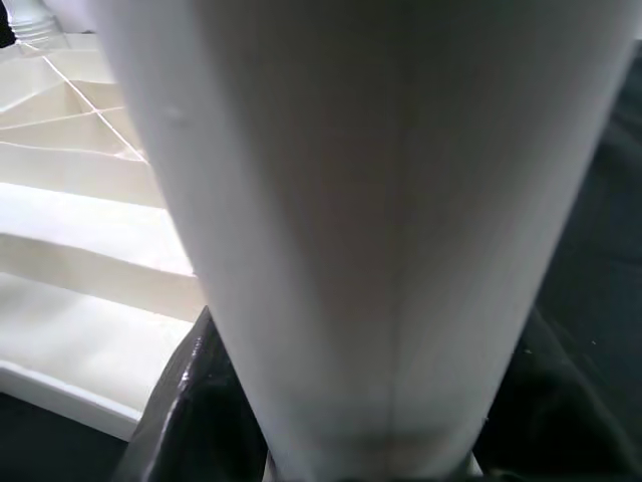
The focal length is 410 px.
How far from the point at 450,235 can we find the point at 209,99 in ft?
0.11

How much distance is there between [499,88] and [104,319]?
0.669ft

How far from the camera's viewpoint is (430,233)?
5.0cm

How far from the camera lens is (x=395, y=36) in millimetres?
39

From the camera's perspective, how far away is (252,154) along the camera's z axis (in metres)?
0.05

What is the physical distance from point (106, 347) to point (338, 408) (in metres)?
0.16

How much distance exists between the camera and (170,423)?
0.06 meters

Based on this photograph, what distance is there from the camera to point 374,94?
0.04 meters

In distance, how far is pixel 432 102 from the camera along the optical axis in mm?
42

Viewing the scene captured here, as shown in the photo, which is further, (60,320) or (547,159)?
(60,320)

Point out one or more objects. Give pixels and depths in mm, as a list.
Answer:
- leg (381, 201): 47 mm

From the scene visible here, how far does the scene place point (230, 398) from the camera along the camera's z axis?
0.06 metres

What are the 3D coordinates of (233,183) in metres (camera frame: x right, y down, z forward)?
(-0.011, -0.007, 0.051)

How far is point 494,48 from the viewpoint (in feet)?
0.13

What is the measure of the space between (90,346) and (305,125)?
0.18 meters

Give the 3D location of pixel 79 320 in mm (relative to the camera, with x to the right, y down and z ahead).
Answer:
(-116, 40, 194)

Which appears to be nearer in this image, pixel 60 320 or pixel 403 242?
pixel 403 242
